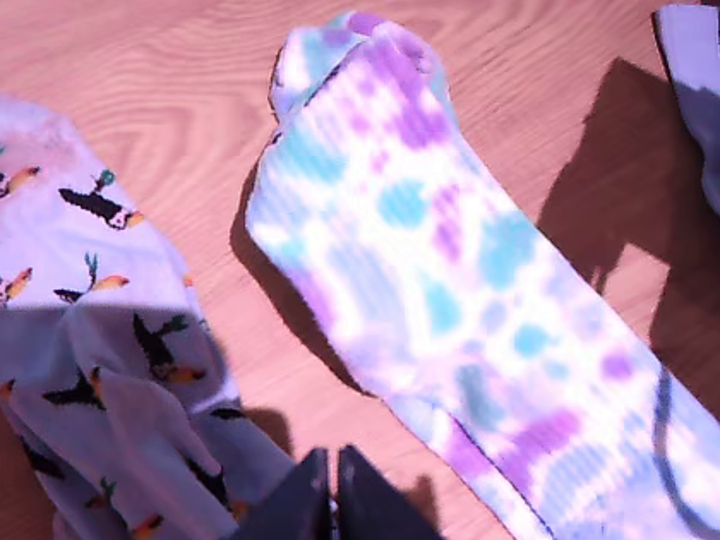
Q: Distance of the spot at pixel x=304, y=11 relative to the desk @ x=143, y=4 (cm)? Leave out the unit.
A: 7.3
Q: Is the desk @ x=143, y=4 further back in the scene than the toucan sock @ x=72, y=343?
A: yes
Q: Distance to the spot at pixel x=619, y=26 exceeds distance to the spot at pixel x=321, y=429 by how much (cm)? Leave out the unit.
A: 10.7
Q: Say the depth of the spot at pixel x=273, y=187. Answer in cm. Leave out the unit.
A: 26.6
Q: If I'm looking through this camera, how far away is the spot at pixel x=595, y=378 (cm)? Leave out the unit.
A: 27.9
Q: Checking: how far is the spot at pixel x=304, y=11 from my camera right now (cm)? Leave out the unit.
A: 36.2
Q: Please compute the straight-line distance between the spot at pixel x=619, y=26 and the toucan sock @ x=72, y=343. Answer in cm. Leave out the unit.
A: 30.6
